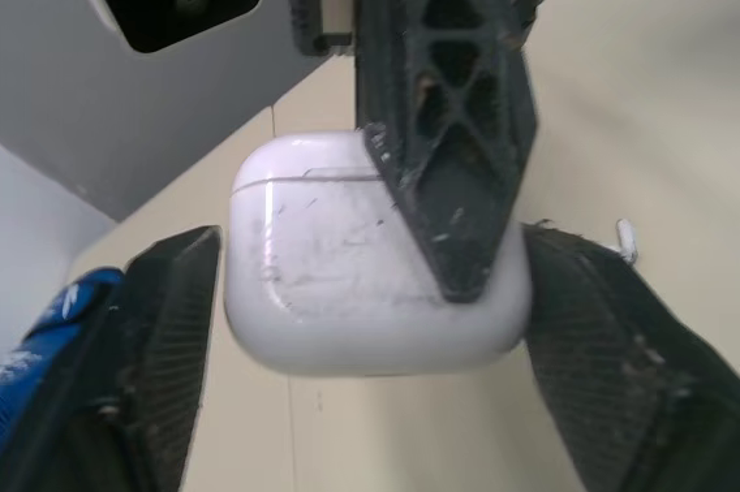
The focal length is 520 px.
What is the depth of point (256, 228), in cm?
8.7
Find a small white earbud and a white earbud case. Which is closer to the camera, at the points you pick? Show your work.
Small white earbud: at (624, 234), depth ≈ 22.6 cm
White earbud case: at (312, 262), depth ≈ 8.3 cm
Comparison: 8.3 < 22.6
Answer: white earbud case
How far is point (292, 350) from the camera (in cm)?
8.1
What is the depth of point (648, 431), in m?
0.060
